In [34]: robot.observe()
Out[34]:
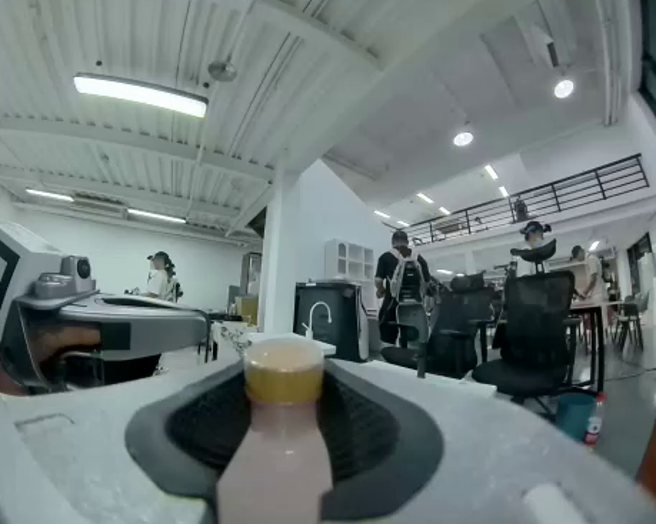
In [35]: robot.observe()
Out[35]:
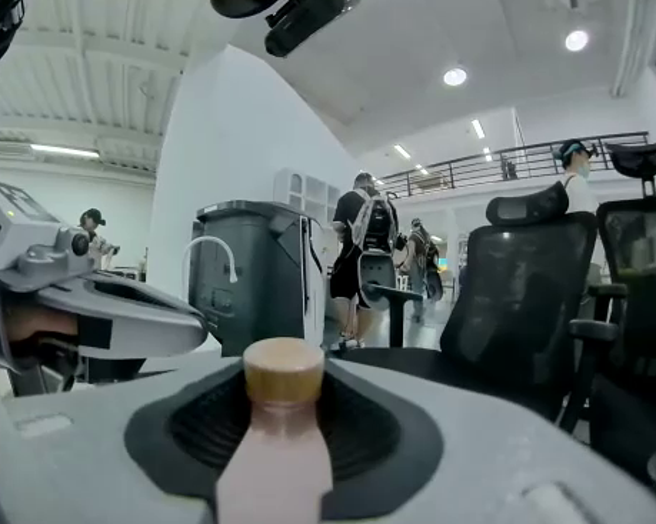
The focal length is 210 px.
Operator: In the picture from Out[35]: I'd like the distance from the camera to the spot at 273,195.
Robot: 2.43 meters
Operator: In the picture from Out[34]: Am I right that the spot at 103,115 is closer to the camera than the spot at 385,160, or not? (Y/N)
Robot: Y
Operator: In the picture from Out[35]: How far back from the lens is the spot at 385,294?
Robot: 0.74 meters
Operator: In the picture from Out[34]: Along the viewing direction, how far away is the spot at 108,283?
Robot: 3.20 meters
